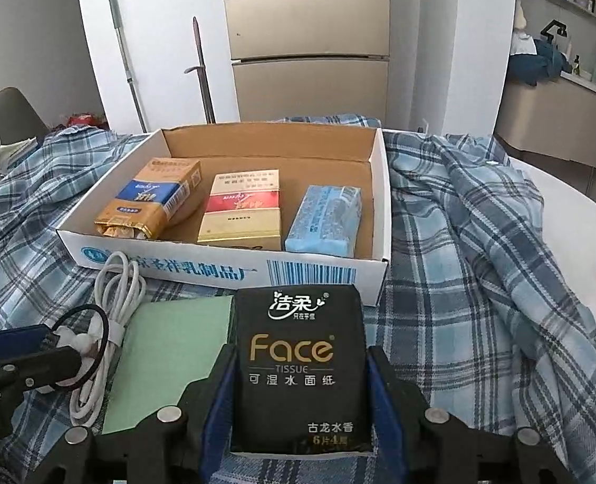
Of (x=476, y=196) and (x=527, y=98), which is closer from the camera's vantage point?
(x=476, y=196)

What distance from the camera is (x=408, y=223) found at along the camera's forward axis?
246 millimetres

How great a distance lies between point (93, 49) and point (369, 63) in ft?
4.792

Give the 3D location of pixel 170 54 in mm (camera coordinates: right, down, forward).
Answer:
(-633, -960, 1345)

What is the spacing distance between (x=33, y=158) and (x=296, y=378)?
0.487 meters

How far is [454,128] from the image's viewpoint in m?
1.139

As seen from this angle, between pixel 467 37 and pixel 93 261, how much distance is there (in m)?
1.263

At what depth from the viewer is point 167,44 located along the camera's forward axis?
1309 mm

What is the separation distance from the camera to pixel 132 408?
13.8cm

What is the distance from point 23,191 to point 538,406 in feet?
1.808

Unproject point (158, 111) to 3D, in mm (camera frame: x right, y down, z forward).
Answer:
(-757, -729, 1562)

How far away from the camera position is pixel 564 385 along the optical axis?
0.343 feet

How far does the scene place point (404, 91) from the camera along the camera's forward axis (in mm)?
1459

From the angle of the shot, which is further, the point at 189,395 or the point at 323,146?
the point at 323,146

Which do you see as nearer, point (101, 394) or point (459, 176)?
point (101, 394)

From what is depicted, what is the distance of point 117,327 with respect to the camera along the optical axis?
0.164 metres

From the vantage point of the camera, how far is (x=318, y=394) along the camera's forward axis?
0.318 ft

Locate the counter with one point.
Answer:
[578,213]
